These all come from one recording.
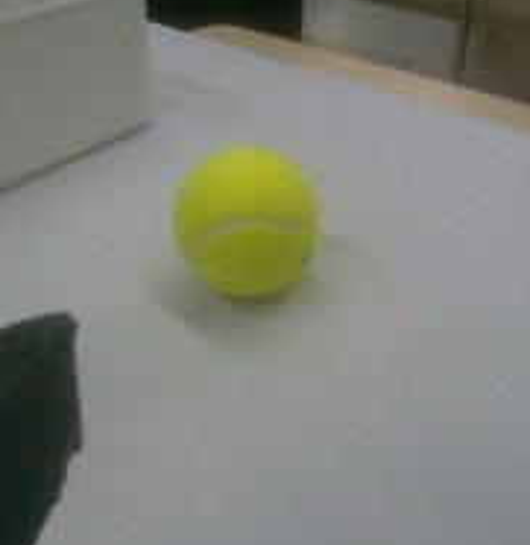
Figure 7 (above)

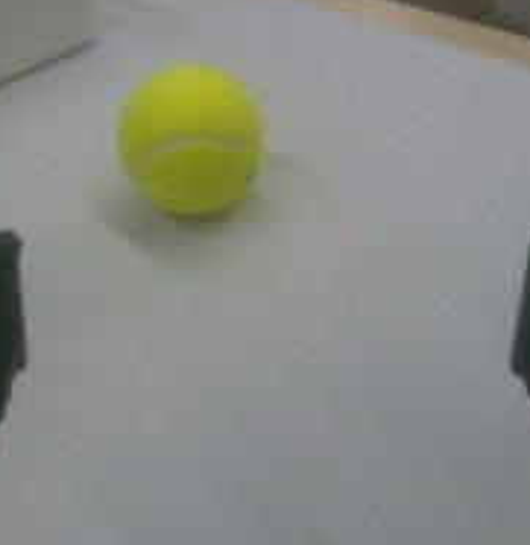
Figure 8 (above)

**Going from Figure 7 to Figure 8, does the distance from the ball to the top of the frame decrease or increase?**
decrease

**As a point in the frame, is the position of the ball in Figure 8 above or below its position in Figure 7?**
above

